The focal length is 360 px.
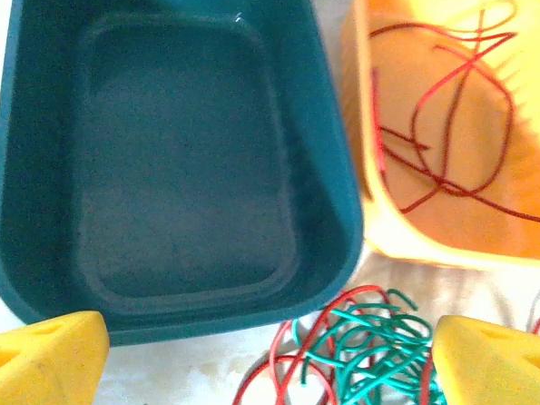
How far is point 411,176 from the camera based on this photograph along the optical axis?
0.27m

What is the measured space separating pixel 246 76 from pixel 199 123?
0.06m

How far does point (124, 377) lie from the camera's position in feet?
0.62

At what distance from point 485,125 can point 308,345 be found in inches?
9.39

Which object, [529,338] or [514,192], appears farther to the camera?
[514,192]

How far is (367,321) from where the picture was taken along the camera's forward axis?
0.650 ft

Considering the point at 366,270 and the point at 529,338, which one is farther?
the point at 366,270

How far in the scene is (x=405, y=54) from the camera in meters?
0.31

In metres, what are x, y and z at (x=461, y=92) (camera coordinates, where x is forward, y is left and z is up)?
(0.309, -0.167, 0.096)

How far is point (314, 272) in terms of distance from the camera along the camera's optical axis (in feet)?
0.66

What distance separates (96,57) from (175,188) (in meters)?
0.11

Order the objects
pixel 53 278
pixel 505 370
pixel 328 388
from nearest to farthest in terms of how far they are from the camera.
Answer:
pixel 505 370 → pixel 53 278 → pixel 328 388

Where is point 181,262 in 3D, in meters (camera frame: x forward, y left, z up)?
(0.212, 0.053, -0.036)

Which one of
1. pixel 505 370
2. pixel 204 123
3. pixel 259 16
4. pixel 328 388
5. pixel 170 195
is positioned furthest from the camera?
pixel 259 16

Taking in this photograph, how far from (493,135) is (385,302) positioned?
0.584 feet

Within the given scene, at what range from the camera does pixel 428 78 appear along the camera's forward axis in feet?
1.01

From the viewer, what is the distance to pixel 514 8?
0.941ft

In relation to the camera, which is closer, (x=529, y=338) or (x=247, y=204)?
(x=529, y=338)

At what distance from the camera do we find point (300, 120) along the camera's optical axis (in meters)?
0.23

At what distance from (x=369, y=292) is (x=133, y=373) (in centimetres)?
14.8

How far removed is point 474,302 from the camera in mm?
244

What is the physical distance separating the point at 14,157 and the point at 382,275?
21.7 centimetres

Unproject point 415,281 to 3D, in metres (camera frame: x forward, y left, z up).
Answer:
(0.241, -0.098, -0.053)
